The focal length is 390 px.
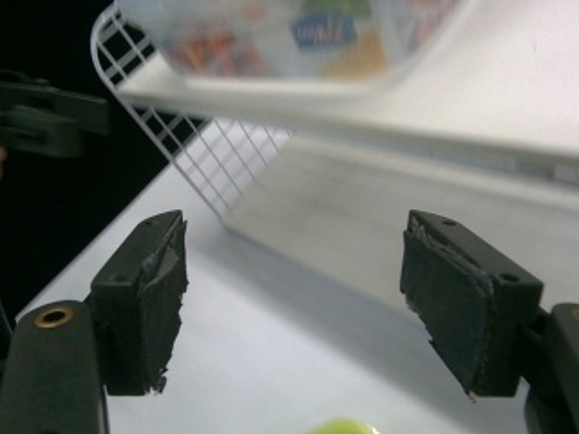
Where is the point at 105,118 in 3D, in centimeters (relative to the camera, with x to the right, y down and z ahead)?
(-12.9, -6.9, 26.6)

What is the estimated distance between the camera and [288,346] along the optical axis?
344mm

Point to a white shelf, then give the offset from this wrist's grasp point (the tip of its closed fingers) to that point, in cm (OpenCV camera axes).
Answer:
(512, 100), offset (7.5, -4.6, 2.6)

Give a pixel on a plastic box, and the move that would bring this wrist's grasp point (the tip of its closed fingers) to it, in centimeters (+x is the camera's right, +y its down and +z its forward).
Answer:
[313, 31], offset (0.9, -8.4, 5.1)

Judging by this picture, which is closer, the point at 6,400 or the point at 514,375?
the point at 6,400

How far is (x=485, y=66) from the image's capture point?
15.6cm

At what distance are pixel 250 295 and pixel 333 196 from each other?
13.4 centimetres

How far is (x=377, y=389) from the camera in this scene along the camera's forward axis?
11.52 inches

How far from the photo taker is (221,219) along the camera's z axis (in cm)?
47.2

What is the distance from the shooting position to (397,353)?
11.94 inches

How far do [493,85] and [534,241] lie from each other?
0.196m

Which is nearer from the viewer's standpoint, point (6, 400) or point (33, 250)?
point (6, 400)

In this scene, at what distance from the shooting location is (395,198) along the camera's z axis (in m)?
0.379

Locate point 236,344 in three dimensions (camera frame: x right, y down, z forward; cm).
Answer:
(-5.1, 12.0, 36.6)

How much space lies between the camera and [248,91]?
22.3 cm

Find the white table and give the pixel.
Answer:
(259, 360)

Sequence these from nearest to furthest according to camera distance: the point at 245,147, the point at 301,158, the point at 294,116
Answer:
the point at 294,116, the point at 301,158, the point at 245,147

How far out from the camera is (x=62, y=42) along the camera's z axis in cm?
91.3

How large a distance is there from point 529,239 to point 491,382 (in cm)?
26.5

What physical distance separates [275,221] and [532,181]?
23.5 cm
